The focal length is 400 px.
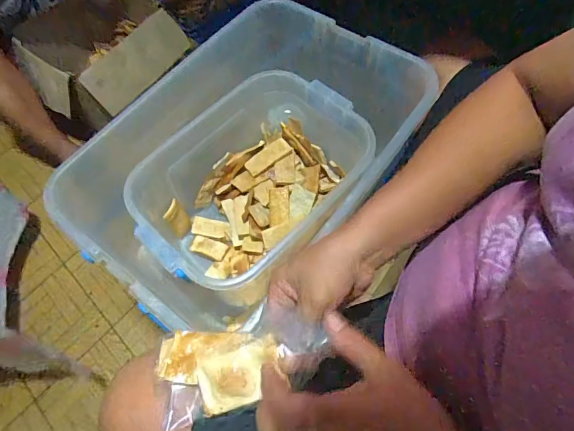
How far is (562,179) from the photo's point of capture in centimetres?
24.1

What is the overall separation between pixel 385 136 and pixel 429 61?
0.198 metres

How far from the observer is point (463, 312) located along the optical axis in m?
0.310

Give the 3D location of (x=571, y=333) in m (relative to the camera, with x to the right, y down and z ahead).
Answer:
(0.145, 0.059, 0.213)

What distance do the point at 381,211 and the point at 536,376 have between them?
16.2cm

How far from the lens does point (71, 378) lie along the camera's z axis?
34.49 inches

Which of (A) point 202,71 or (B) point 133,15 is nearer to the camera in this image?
(A) point 202,71

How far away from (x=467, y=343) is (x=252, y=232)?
1.337 feet

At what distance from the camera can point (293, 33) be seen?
24.53 inches

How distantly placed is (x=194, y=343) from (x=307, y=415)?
0.140 m

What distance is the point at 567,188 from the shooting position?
9.28 inches

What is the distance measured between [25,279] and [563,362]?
105.6cm

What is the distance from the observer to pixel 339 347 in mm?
309

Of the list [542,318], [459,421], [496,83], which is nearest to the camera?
[542,318]

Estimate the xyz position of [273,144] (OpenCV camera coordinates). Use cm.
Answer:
(-2.5, -12.7, 70.0)

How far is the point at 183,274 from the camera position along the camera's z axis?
0.512 meters

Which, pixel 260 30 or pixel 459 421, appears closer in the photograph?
pixel 459 421

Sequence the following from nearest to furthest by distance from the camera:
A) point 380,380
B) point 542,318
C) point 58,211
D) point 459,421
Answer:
point 542,318 → point 459,421 → point 380,380 → point 58,211

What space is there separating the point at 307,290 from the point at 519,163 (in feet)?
0.713

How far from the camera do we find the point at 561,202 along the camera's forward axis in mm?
239

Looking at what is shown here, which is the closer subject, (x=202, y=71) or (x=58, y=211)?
(x=58, y=211)

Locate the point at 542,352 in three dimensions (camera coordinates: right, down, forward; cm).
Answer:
(13.6, 7.2, 22.3)

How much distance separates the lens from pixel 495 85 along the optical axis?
0.368 metres
